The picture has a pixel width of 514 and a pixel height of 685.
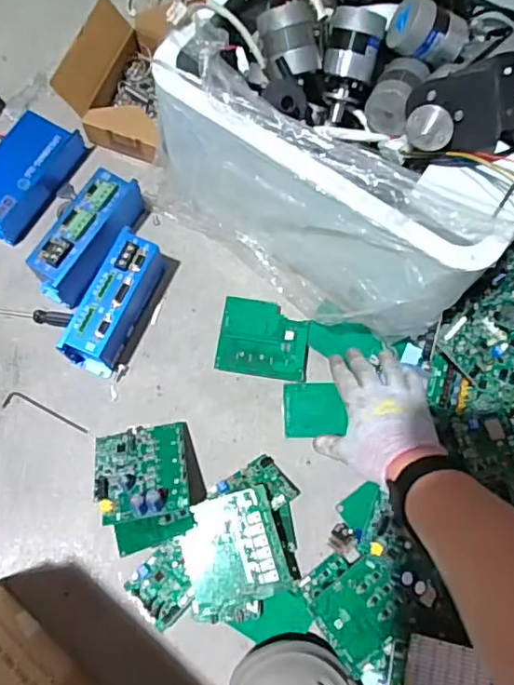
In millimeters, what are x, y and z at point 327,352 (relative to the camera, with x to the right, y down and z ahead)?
(86, 12, 689)

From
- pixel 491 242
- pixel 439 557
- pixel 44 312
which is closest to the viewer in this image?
pixel 439 557

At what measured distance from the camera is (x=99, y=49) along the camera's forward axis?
712 millimetres

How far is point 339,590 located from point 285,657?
0.274 feet

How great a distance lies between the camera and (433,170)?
1.863 ft

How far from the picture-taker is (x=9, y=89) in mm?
776

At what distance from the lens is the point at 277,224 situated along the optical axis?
641 millimetres

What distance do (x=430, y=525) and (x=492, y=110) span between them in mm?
388

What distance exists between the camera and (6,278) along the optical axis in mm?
698

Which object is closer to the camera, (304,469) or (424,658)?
(424,658)

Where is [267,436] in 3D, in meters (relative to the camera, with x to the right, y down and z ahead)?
(0.013, 0.111, 0.660)

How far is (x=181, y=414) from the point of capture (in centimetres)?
66.5

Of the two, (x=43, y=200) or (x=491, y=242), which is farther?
(x=43, y=200)

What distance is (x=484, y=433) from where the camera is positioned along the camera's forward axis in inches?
23.47

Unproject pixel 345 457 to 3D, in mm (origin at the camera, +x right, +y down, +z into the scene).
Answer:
(91, 117, 574)

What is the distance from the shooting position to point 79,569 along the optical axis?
618 mm

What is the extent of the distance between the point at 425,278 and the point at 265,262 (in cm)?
21.6

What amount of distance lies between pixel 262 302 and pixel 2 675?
44.6 centimetres

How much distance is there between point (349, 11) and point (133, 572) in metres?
0.64

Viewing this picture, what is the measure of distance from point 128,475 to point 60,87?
475 millimetres

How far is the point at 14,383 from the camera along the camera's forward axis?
0.66 m

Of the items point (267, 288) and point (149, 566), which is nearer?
point (149, 566)

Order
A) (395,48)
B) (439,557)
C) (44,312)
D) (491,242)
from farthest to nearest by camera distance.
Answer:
(44,312) > (395,48) > (491,242) > (439,557)
